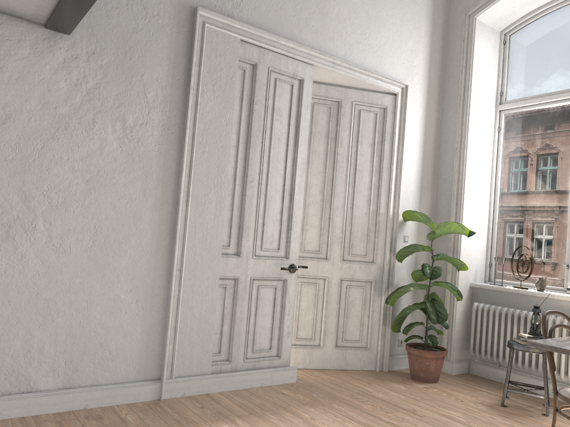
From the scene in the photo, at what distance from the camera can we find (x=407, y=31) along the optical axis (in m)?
5.13

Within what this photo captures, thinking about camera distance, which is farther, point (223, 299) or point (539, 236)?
point (539, 236)

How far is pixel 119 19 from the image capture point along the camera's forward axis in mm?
3414

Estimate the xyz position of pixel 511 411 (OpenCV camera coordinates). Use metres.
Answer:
(1.83, 1.57, 3.98)

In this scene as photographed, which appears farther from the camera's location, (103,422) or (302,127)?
(302,127)

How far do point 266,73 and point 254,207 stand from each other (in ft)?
3.72

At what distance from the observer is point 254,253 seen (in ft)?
13.5

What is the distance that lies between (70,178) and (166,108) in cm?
86

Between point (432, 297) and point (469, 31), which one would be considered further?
point (469, 31)

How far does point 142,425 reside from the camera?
3088mm

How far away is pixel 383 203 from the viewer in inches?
197

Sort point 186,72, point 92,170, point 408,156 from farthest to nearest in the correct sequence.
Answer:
1. point 408,156
2. point 186,72
3. point 92,170

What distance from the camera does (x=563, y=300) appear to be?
4499mm

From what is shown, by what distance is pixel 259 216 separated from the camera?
13.6 ft

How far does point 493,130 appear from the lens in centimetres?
542

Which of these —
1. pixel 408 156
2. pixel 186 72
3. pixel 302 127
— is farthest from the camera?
pixel 408 156

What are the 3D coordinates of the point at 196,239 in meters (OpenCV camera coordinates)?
(-0.68, 0.17, 3.77)

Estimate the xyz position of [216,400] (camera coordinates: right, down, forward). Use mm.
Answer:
(-508, 1360, 3679)

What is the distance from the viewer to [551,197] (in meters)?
4.90

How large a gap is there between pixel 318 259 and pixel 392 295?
2.65 ft

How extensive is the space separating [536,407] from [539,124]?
2.76 m

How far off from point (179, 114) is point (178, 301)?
4.58 feet

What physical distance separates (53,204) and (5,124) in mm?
554
